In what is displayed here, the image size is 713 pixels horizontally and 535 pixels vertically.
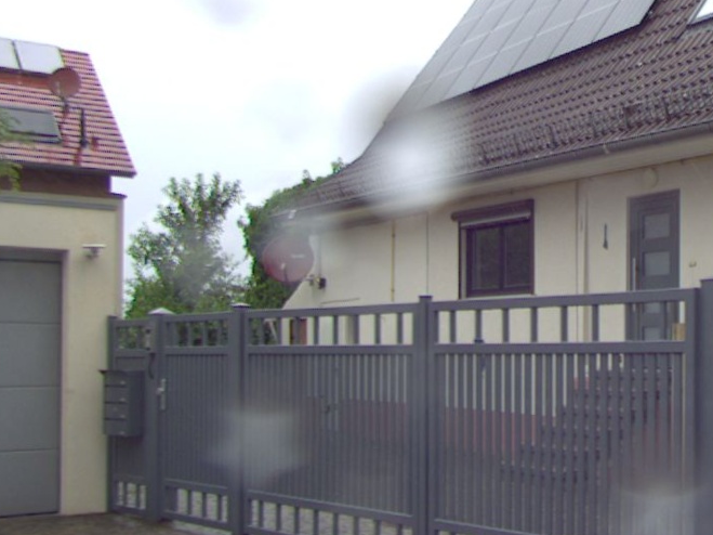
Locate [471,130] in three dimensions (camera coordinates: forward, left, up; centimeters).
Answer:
(1659, -180, 202)

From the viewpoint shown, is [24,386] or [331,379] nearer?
[331,379]

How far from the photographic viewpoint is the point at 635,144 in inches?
447

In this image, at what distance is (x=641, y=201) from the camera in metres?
12.3

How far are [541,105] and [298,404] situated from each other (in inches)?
337

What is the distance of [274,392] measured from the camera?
311 inches

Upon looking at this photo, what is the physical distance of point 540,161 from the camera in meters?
12.6

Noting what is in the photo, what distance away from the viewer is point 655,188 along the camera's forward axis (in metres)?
12.0

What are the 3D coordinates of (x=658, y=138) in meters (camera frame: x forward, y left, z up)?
(10.83, -3.11, 1.30)

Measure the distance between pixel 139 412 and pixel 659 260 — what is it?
6.11 m

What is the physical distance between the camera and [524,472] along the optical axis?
593cm

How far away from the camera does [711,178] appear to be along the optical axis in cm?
1126

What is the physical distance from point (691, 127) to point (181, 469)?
5730 millimetres

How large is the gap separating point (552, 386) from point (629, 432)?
59 cm

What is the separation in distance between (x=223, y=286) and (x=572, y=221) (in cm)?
989

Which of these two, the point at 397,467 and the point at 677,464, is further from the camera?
the point at 397,467

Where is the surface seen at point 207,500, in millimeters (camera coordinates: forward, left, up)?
(8511, 1123, -1742)

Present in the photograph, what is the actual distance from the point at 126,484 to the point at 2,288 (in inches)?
74.4

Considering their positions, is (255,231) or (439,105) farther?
(255,231)

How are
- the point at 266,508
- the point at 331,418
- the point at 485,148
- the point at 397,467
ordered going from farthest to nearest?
1. the point at 485,148
2. the point at 266,508
3. the point at 331,418
4. the point at 397,467

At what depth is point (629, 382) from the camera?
5.41 m

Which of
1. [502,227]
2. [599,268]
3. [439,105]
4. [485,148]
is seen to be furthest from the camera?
[439,105]

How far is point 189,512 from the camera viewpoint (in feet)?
28.6
